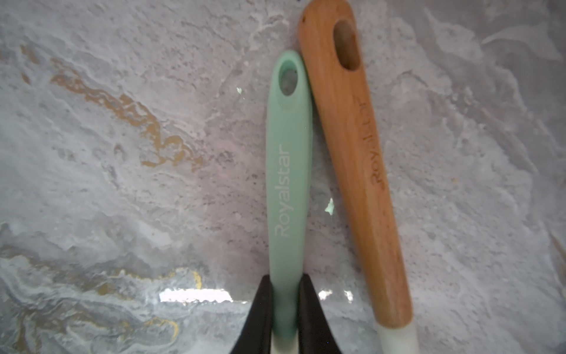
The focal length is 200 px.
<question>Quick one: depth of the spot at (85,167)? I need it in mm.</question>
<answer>Maybe 89 mm.</answer>
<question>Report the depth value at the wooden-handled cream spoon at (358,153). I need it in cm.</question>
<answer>It's about 7.3 cm away.</answer>
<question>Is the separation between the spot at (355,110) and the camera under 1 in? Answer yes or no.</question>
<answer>no</answer>
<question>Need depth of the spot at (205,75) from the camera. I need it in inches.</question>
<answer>Depth: 3.4 in.</answer>
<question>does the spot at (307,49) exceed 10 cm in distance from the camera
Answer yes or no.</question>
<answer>no</answer>
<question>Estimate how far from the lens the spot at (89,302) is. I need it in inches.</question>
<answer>The spot at (89,302) sits about 3.8 in away.</answer>
